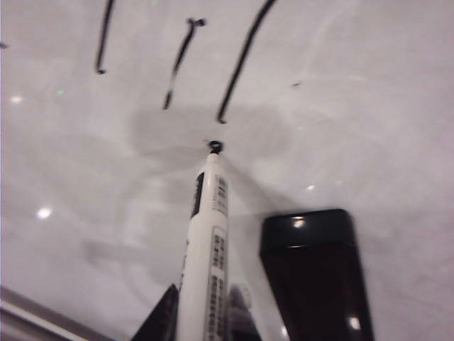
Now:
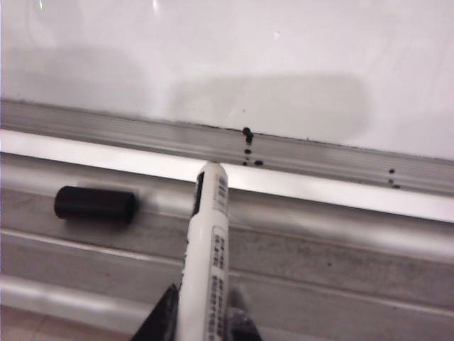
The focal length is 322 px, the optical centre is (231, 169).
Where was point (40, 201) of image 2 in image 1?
out of view
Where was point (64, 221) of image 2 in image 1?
out of view
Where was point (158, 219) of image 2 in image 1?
out of view
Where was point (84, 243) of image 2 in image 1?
out of view
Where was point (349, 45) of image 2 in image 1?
out of view
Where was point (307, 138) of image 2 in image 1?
out of view
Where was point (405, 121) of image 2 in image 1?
out of view
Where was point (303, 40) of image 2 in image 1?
out of view
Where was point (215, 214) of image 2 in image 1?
moved
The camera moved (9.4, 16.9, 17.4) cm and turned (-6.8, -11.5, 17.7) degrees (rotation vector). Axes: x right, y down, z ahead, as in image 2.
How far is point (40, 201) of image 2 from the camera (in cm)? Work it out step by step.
In image 1: out of view, so can't triangulate
Estimated depth ≈ 15.6 cm
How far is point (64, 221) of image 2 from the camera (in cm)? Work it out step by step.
In image 1: out of view, so can't triangulate
Estimated depth ≈ 14.8 cm
